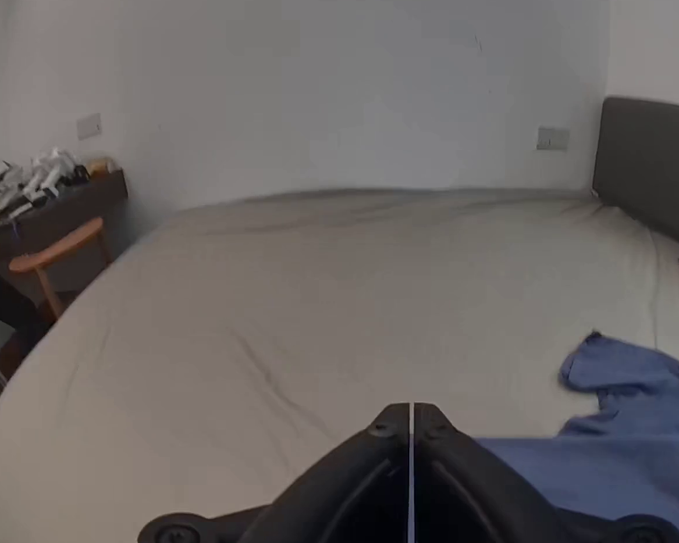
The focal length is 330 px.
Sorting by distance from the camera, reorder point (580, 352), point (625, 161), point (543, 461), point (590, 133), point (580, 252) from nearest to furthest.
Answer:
point (543, 461)
point (580, 352)
point (580, 252)
point (625, 161)
point (590, 133)

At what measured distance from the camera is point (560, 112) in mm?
1127

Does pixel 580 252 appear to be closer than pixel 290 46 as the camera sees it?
Yes

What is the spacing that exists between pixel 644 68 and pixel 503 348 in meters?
1.379

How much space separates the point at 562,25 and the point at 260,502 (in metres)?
1.801

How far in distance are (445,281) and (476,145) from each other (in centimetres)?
83.8

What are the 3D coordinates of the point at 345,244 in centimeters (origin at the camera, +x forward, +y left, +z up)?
(93.6, -1.7, 7.6)

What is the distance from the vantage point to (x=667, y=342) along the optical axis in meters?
0.414

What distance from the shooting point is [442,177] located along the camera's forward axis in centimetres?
132.7

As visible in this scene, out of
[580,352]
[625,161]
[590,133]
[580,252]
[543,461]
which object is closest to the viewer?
[543,461]

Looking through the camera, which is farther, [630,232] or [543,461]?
[630,232]

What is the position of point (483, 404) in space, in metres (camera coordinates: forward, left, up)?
(0.421, -0.200, -0.197)

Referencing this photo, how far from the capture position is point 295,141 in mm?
1287

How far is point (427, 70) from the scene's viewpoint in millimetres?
1116

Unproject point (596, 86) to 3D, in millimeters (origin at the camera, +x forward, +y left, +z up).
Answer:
(1036, -1138, 879)

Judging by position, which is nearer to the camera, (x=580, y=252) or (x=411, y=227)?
(x=580, y=252)

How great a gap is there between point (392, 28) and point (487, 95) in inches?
18.91

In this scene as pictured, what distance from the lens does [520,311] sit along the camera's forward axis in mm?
586

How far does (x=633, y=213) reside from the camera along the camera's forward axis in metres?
0.969

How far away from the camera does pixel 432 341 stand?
1.825 ft

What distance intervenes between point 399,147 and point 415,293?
0.814m

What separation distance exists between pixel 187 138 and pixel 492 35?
134.9cm

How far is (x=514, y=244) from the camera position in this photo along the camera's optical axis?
0.842 meters
